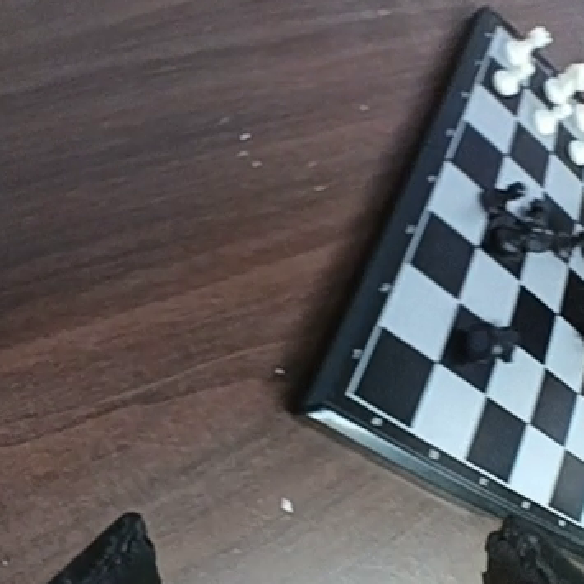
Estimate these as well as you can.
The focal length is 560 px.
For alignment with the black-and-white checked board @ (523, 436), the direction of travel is right.
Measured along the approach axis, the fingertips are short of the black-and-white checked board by 124 mm.
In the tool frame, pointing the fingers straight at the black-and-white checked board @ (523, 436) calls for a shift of 96 mm to the right and 89 mm down.
